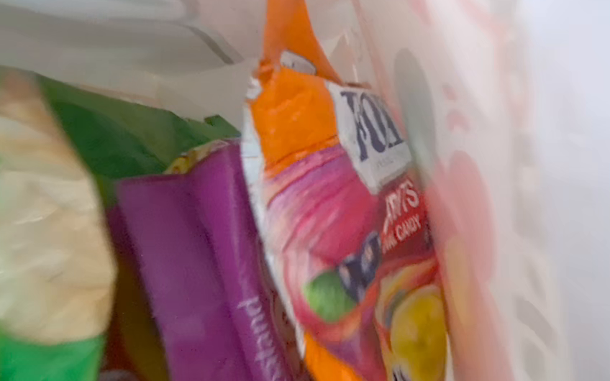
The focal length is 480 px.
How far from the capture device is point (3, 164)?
145 mm

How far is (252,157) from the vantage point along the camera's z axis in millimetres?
127

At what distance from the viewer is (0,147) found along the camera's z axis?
0.146 meters

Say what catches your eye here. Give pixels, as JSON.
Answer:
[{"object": "purple packet", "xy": [218, 294]}]

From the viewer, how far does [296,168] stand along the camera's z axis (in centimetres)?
12.7
